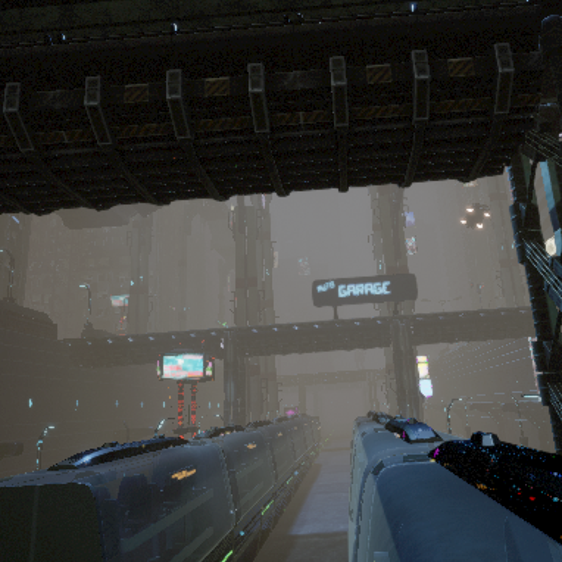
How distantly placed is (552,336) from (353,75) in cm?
630

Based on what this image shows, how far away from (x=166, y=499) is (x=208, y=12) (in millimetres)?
11274

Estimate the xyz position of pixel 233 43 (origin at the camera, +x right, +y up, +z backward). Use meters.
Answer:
(-0.73, 3.86, -7.90)

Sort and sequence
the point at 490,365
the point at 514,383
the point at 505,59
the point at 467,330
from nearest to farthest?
the point at 505,59
the point at 467,330
the point at 514,383
the point at 490,365

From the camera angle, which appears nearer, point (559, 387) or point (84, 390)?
point (559, 387)

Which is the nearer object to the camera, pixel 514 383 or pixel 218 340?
pixel 218 340

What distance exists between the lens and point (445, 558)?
6.12 meters

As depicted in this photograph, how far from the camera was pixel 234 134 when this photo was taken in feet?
27.2

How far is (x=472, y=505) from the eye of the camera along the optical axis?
623 cm

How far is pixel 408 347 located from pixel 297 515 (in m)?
14.4

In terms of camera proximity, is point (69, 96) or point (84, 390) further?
point (84, 390)

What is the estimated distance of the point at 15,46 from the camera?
27.9 feet

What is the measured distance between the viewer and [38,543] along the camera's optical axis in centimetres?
827

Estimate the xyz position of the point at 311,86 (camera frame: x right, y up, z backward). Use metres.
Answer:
(0.53, 3.18, -7.75)

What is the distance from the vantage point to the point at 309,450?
43.7 meters

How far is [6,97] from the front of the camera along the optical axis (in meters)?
8.32

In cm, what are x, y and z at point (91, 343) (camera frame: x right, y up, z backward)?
(-1460, -497, -3893)

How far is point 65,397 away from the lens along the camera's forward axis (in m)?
38.6

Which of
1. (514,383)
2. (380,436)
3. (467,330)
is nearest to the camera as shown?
(380,436)

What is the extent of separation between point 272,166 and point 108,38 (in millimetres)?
3358

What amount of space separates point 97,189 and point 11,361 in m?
27.6

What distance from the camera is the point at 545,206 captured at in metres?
64.3

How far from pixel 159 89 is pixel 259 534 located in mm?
18124
